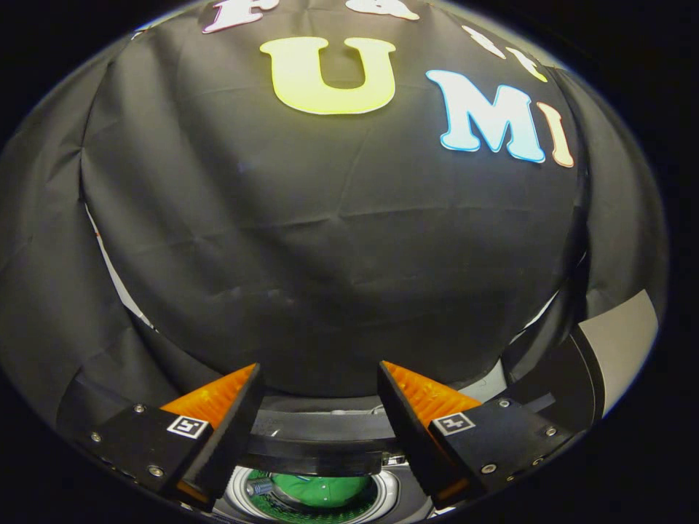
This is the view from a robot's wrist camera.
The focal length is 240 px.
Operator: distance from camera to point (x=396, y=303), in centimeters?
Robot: Looks like 67.9 centimeters.
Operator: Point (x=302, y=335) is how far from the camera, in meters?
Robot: I'd estimate 0.659 meters.
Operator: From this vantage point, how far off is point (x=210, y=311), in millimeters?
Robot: 539 millimeters, roughly.
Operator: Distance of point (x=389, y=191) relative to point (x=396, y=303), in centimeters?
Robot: I'd say 36.1 centimeters.
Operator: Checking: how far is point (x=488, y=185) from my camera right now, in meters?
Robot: Maybe 0.553 meters.
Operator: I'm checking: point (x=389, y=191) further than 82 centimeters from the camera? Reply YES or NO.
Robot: NO
